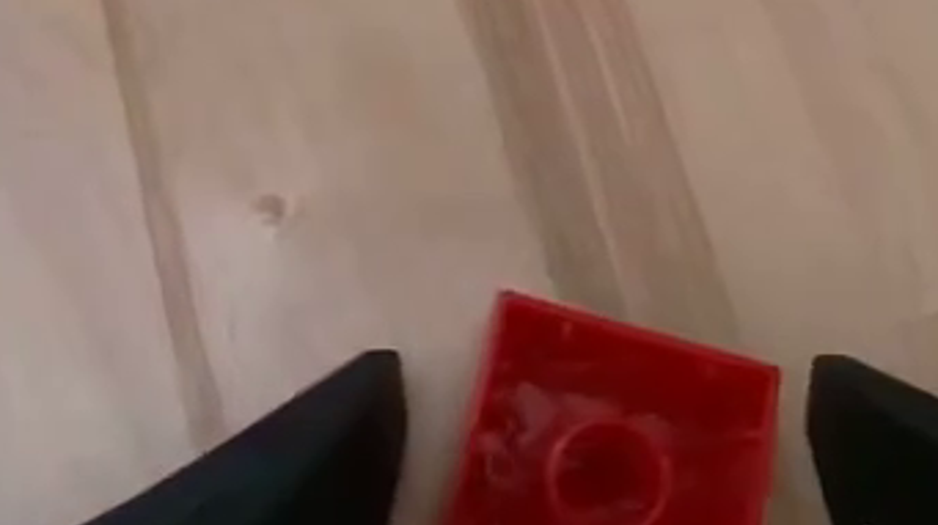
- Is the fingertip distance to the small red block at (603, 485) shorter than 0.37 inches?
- No
